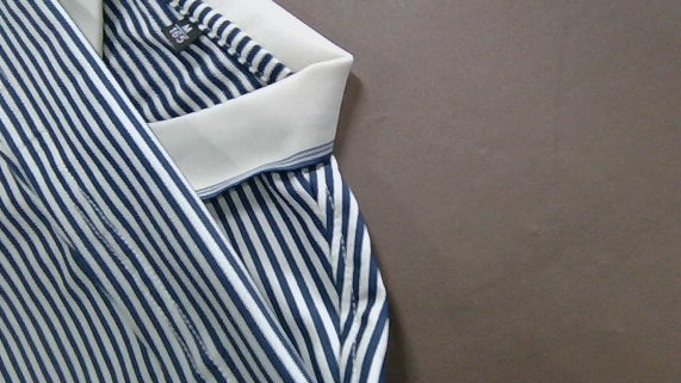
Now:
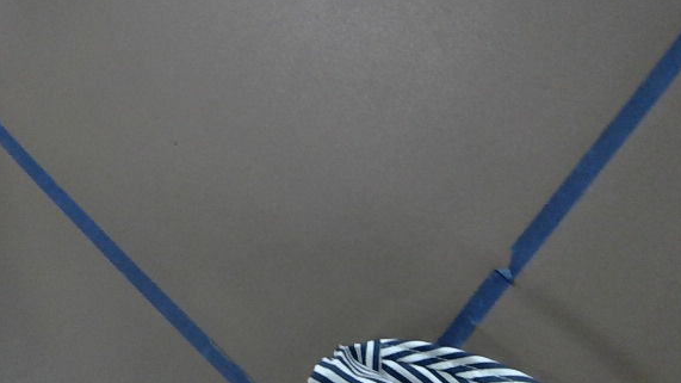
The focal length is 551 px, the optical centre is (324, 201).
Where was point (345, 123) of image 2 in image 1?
out of view
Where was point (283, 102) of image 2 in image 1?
out of view
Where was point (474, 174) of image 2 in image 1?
out of view
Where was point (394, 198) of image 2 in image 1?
out of view
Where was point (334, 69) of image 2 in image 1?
out of view
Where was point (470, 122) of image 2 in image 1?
out of view
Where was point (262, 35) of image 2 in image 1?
out of view
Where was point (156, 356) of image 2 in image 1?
out of view
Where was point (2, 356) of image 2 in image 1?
out of view
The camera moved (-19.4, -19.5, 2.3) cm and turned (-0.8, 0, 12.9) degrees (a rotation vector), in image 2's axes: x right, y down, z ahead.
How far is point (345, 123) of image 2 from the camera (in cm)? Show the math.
Same point in image 1: out of view, so can't triangulate
Depth ≈ 29.0 cm
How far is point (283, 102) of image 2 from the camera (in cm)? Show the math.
Same point in image 1: out of view, so can't triangulate
Depth ≈ 30.4 cm
